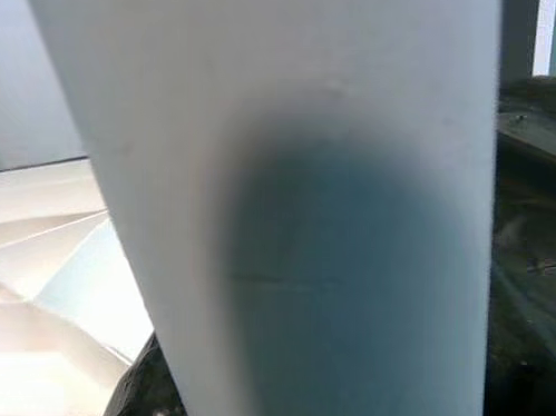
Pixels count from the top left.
Operator: Is the spot at (293,383) less than 1.7 inches out from the lens? Return a boolean.
Robot: False
Operator: Determine whether the spot at (319,58) is located at a distance greater than 4 inches from the camera. Return a boolean.
Robot: False
Operator: does the spot at (368,237) exceed 1 inch in distance from the camera
Return a boolean.
Robot: True
Operator: The spot at (452,129) is how far from the camera?
Robot: Roughly 2.1 inches from the viewpoint.
Operator: So is the spot at (394,104) further from the camera than 5 inches, would you say? Return a boolean.
Robot: False
Operator: Depth estimate for the spot at (135,114), please.
Robot: Its depth is about 2.0 inches.
Operator: quick q: the spot at (189,319) under 3.3 inches from the cam? Return a boolean.
Robot: True
